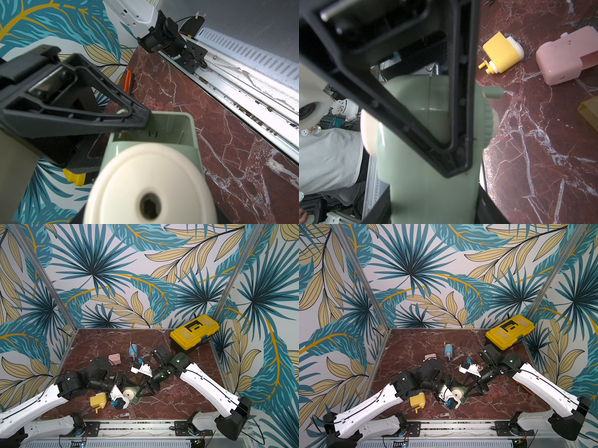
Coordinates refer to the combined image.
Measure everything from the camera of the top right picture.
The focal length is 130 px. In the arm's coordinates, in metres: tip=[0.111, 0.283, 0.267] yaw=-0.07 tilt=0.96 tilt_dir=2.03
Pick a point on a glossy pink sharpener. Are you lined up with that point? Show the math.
Glossy pink sharpener: at (567, 58)
Going straight down, the gripper lands at: (499, 164)
Offset right in the picture: about 0.145 m
Offset up in the picture: about 0.172 m
Picture right, in the arm's axes = (cos(yaw), sin(yaw)) = (cos(-0.07), sin(-0.07)) = (0.998, -0.070)
Picture up, in the arm's axes = (-sin(yaw), cos(yaw)) = (0.070, 0.998)
Move = offset right * picture right + offset up * picture up = 0.145 * (0.998, -0.070) + 0.172 * (0.070, 0.998) = (0.157, 0.162) m
Goal = tip + move = (0.111, 0.283) + (0.157, 0.162) = (0.268, 0.445) m
Length of the move = sqrt(0.157^2 + 0.162^2) = 0.226 m
Lined up (within 0.02 m)? 0.226 >= 0.02, so no
